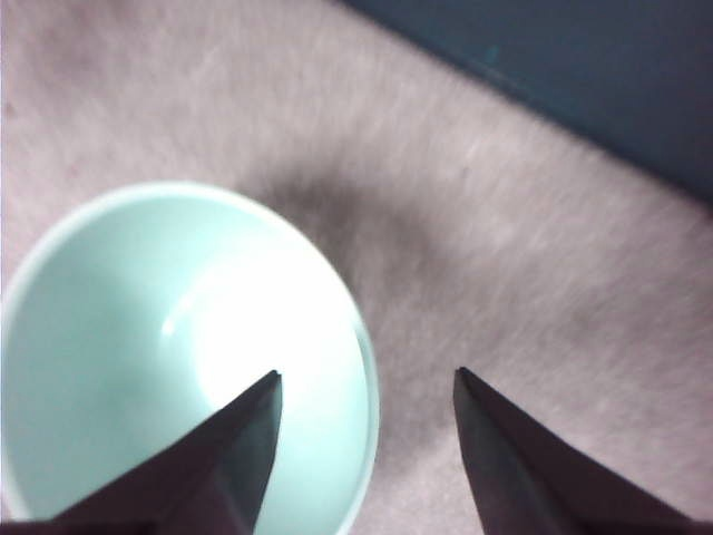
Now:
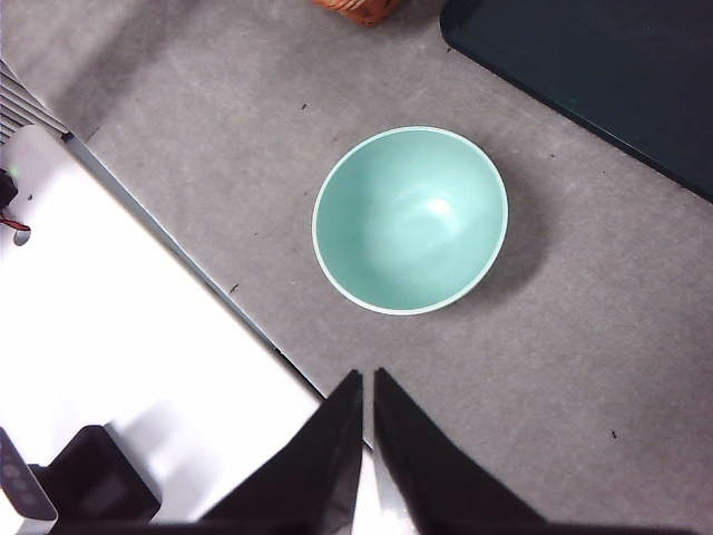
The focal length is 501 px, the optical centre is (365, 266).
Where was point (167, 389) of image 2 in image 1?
out of view
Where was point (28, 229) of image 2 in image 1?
out of view
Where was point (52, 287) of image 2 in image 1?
out of view
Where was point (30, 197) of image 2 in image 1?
out of view
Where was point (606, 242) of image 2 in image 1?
[586, 343]
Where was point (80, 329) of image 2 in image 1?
out of view
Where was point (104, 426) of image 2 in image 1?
out of view
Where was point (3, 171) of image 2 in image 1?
out of view
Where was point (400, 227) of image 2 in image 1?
[213, 338]
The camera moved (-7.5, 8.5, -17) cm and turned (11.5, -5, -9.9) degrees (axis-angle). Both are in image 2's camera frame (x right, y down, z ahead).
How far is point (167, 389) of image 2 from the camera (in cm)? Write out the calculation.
Match in image 1: out of view, so can't triangulate
Depth by eye ≈ 37.8 cm
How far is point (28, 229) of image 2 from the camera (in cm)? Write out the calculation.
Match in image 1: out of view, so can't triangulate
Depth by eye ≈ 46.0 cm
